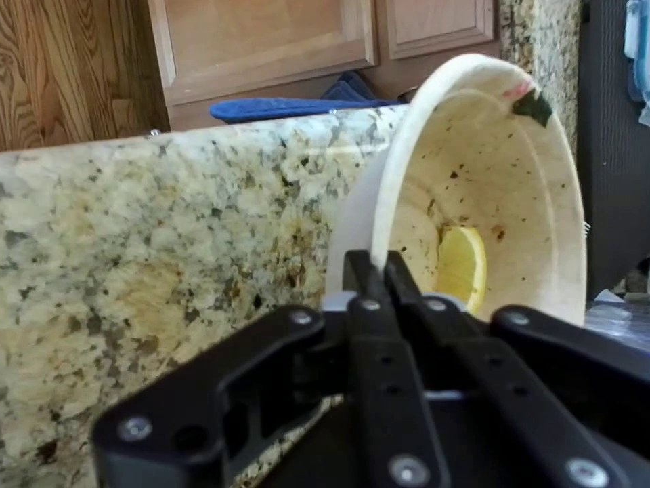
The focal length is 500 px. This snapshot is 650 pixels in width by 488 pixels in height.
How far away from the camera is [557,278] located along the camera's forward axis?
10.34 inches

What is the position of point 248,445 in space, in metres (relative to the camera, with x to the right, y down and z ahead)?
(-0.017, 0.044, 0.107)

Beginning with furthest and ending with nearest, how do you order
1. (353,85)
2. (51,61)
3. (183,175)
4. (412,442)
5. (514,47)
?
1. (51,61)
2. (353,85)
3. (514,47)
4. (183,175)
5. (412,442)

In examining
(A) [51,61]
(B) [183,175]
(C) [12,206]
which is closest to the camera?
(C) [12,206]

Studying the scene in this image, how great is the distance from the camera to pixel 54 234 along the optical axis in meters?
0.202

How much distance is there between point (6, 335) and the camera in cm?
19.2

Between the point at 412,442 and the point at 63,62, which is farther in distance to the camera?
the point at 63,62

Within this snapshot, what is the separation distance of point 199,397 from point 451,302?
7.0 cm

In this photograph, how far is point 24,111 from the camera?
3.209 feet

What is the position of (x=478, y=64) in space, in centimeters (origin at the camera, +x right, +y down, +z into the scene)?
(6.0, -7.1, 20.2)

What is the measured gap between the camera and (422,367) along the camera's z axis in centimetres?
12.7

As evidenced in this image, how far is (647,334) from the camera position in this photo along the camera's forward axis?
635mm

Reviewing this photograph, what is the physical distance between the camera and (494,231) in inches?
10.70

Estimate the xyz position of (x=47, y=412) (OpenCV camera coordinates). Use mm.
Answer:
(-120, 73, 206)

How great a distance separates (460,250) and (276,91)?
0.661 m

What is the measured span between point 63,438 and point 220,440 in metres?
0.168

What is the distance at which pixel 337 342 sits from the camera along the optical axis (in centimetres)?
12.2

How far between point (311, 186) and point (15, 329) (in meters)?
0.183

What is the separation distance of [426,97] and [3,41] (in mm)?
1071

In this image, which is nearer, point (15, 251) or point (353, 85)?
point (15, 251)

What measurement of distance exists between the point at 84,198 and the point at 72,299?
4.4 centimetres

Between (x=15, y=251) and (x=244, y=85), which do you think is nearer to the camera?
(x=15, y=251)

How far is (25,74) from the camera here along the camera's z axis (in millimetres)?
972
